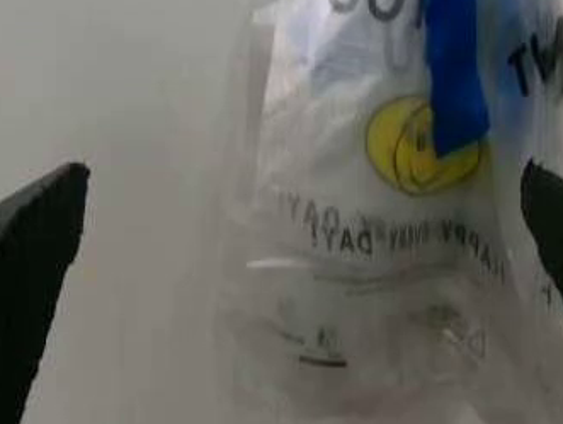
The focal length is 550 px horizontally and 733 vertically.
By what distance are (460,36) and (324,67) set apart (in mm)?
108

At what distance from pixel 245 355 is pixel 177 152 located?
0.459ft

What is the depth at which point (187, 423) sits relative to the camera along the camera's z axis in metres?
0.55

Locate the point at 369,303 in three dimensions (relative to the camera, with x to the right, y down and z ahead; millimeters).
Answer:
(71, 54, 445)

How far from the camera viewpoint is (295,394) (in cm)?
44.6

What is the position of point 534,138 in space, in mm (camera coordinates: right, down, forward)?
(194, -42, 428)

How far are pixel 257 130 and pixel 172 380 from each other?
8.52 inches

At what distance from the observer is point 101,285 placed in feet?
1.63

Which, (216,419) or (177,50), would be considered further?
(216,419)

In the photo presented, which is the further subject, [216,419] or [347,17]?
[216,419]

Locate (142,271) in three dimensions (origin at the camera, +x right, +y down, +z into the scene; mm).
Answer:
(-126, 40, 499)

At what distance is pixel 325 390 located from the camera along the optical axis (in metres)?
0.45

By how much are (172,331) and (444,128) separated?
0.912 feet

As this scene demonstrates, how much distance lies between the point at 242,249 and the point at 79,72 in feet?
0.56

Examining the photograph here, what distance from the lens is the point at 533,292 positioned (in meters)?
0.45

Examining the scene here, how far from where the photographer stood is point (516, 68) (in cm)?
43.2

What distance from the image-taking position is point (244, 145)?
44.5cm

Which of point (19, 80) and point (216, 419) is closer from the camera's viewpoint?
point (19, 80)

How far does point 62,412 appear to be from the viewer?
532mm

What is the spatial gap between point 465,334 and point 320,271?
0.17 meters

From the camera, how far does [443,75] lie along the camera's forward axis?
43.0cm
